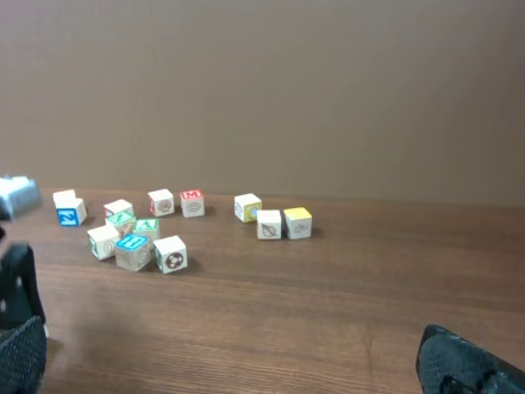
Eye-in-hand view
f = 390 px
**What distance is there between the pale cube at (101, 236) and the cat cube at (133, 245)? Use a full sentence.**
The direct distance between the pale cube at (101, 236) and the cat cube at (133, 245) works out to 50 mm.

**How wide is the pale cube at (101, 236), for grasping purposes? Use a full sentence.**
The pale cube at (101, 236) measures 34 mm across.

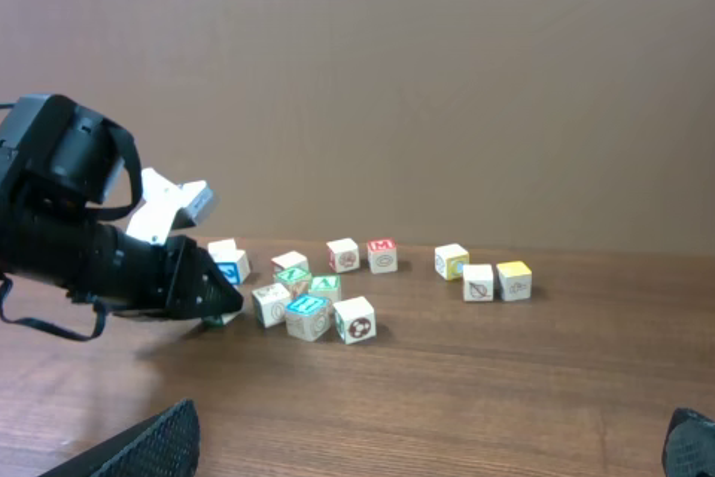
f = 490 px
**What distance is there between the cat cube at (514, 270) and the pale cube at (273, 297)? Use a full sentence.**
The direct distance between the cat cube at (514, 270) and the pale cube at (273, 297) works out to 245 mm.

